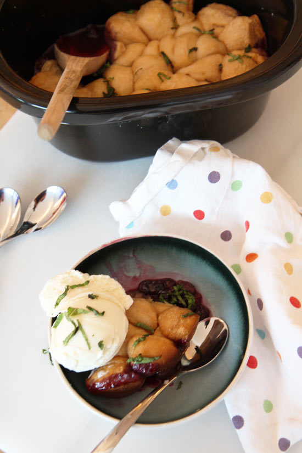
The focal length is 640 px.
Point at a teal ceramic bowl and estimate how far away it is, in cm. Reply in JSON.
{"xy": [217, 300], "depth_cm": 62.1}
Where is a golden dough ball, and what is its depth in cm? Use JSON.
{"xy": [241, 33], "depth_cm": 74.5}
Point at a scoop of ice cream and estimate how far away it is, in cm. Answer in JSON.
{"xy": [85, 318], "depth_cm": 56.7}
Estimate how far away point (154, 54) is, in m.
0.760
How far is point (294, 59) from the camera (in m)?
0.638
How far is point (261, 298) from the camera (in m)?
0.620
